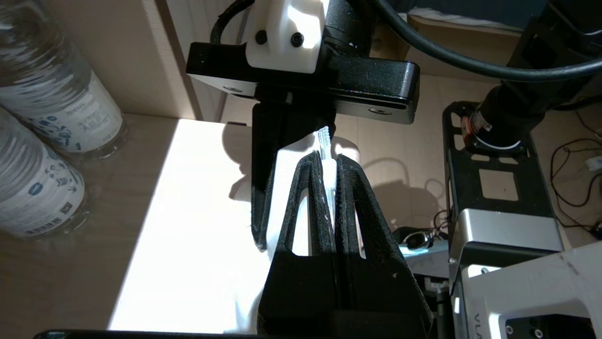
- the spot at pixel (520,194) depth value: 482 mm
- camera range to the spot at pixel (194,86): 317 mm
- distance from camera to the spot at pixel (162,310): 251 mm
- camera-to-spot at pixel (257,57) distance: 152 mm
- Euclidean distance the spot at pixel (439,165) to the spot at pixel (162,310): 1213 mm
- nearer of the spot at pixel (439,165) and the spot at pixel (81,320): the spot at pixel (81,320)
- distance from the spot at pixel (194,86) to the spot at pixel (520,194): 503 mm
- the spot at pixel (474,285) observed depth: 403 mm
